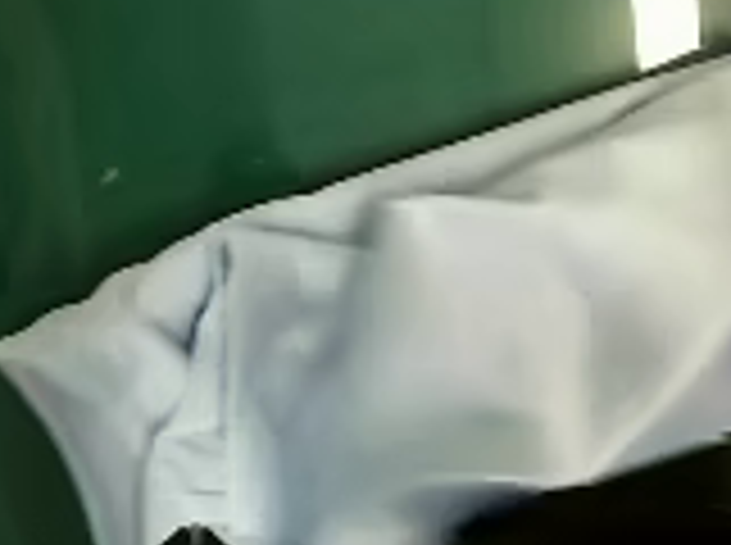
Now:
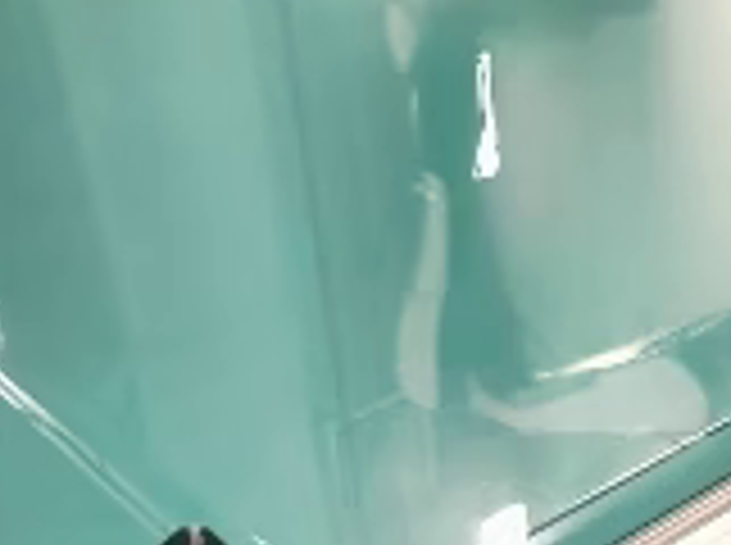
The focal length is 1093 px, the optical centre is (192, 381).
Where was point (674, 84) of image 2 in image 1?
out of view
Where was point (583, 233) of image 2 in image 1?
out of view
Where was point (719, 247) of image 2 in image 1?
out of view
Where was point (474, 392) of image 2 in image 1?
out of view
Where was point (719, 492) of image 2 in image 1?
out of view
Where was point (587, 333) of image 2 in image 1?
out of view
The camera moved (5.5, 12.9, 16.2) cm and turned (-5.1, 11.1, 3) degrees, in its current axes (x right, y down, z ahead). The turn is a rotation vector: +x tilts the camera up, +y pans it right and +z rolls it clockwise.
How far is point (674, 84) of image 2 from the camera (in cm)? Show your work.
In image 1: out of view, so can't triangulate
Depth ≈ 41.3 cm
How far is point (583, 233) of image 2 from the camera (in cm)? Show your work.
In image 1: out of view, so can't triangulate
Depth ≈ 41.5 cm
